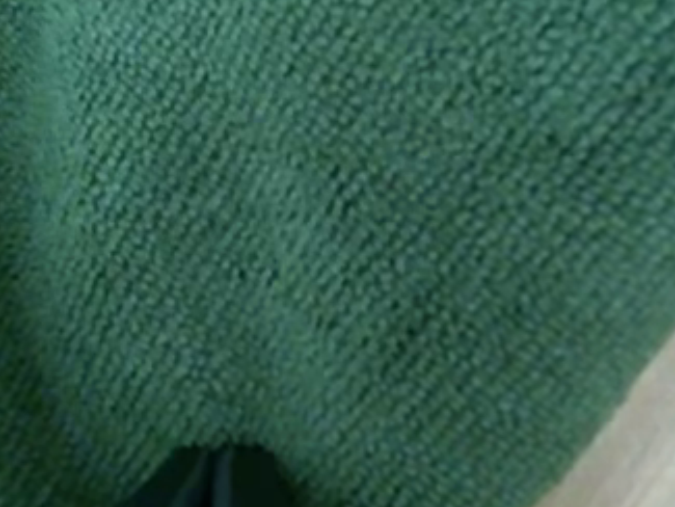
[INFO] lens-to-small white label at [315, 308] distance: not in view
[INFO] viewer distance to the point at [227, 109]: 11 centimeters
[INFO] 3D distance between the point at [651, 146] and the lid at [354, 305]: no lid visible
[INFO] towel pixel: [266, 111]
